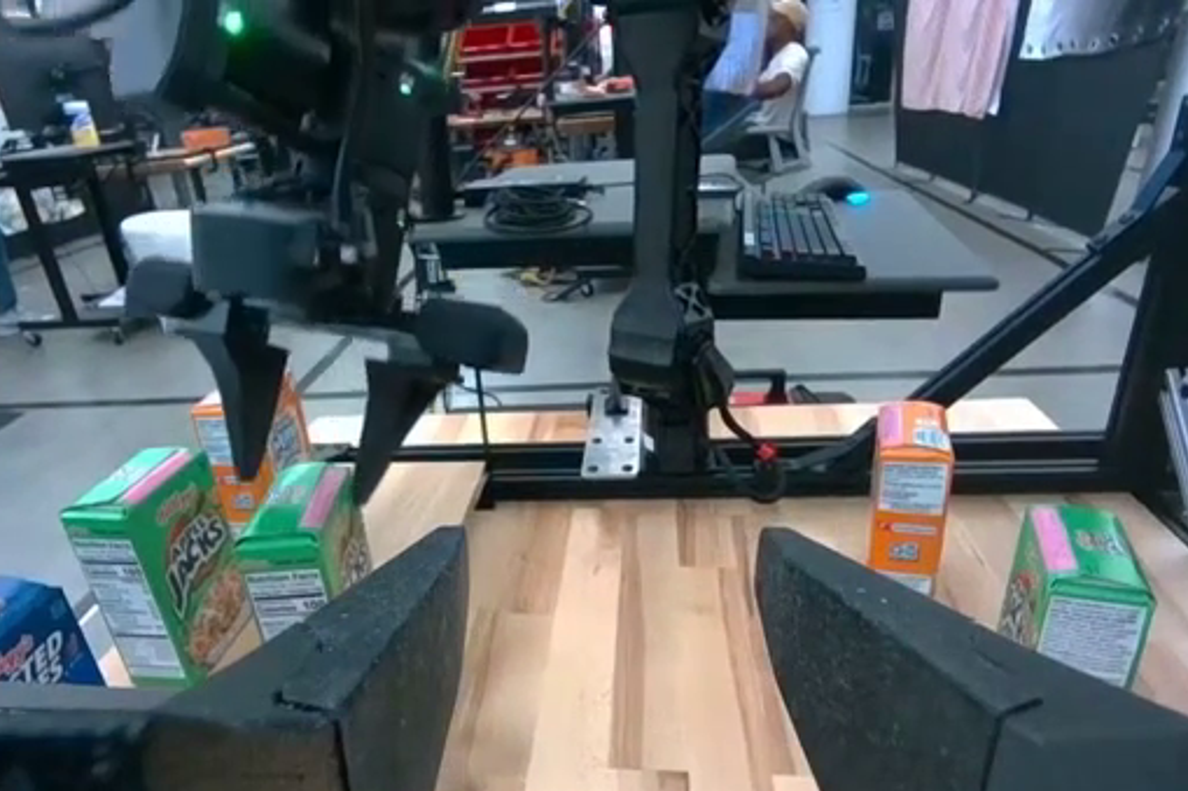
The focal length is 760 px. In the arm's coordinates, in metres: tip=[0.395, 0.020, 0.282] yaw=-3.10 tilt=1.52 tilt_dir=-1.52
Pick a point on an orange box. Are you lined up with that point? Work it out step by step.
Orange box: at (916, 453)
Going straight down, the gripper lands: below the image
Gap right in the image: about 0.201 m
Gap up in the image: about 0.323 m
Image right, in the arm's axes = (cos(yaw), sin(yaw)) = (cos(-3.10), sin(-3.10)) = (-0.999, -0.042)
Image up, in the arm's axes = (-sin(yaw), cos(yaw)) = (0.042, -0.999)
Move = gap right * image right + gap up * image up = 0.201 * (-0.999, -0.042) + 0.323 * (0.042, -0.999) = (-0.187, -0.331) m
Goal = tip + move = (0.395, 0.020) + (-0.187, -0.331) = (0.208, -0.311) m
Distance to move = sqrt((-0.187)^2 + (-0.331)^2) = 0.380 m
Lined up (within 0.02 m)? 0.380 >= 0.02, so no
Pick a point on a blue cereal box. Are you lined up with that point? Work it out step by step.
Blue cereal box: at (3, 638)
Going straight down, the gripper lands: below the image
Gap right in the image: about -0.243 m
Gap up in the image: about 0.152 m
Image right, in the arm's axes = (cos(yaw), sin(yaw)) = (cos(-3.10), sin(-3.10)) = (-0.999, -0.042)
Image up, in the arm's axes = (-sin(yaw), cos(yaw)) = (0.042, -0.999)
Move = gap right * image right + gap up * image up = -0.243 * (-0.999, -0.042) + 0.152 * (0.042, -0.999) = (0.249, -0.142) m
Goal = tip + move = (0.395, 0.020) + (0.249, -0.142) = (0.644, -0.122) m
Distance to move = sqrt(0.249^2 + (-0.142)^2) = 0.287 m
Lined up (within 0.02 m)? 0.287 >= 0.02, so no
